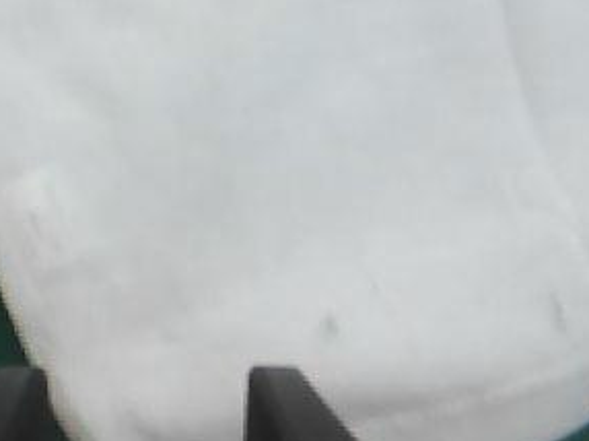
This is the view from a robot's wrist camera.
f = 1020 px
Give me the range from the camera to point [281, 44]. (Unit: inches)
around 8.5 in

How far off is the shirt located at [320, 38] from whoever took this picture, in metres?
around 0.220 m

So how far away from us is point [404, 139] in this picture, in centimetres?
around 23.4 cm

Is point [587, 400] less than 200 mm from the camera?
no

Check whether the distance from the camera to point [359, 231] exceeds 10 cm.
yes

